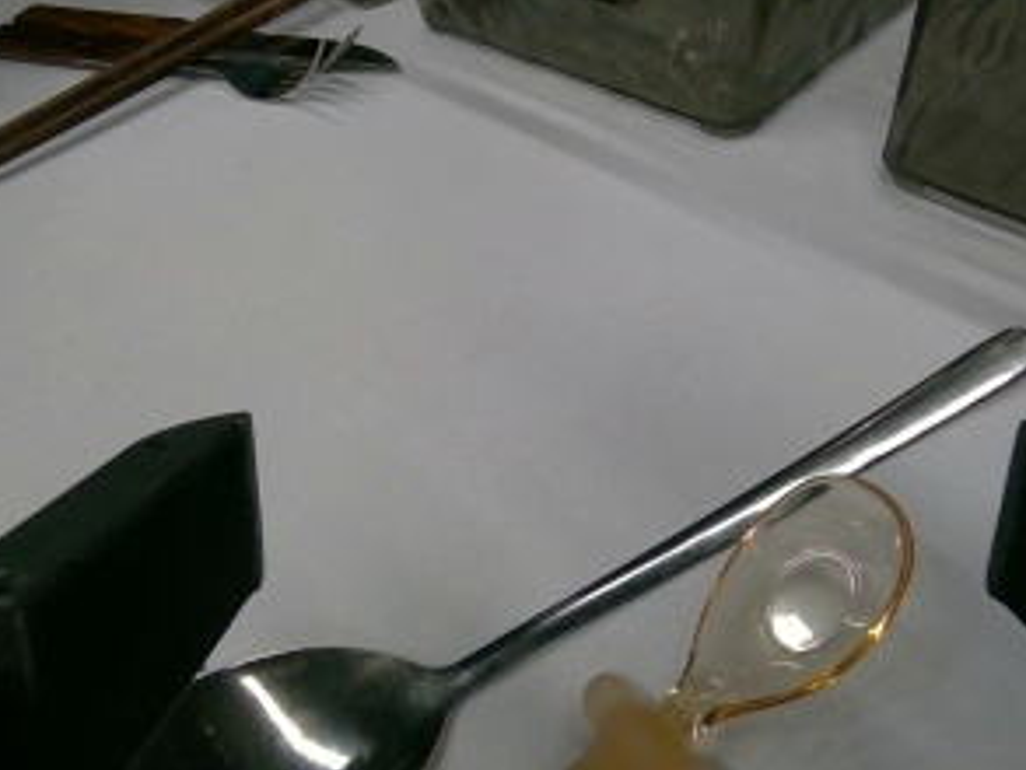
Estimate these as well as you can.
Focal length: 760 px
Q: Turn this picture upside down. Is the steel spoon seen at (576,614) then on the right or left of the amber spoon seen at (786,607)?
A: right
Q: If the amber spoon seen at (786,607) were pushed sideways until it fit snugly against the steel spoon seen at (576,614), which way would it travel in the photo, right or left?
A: left
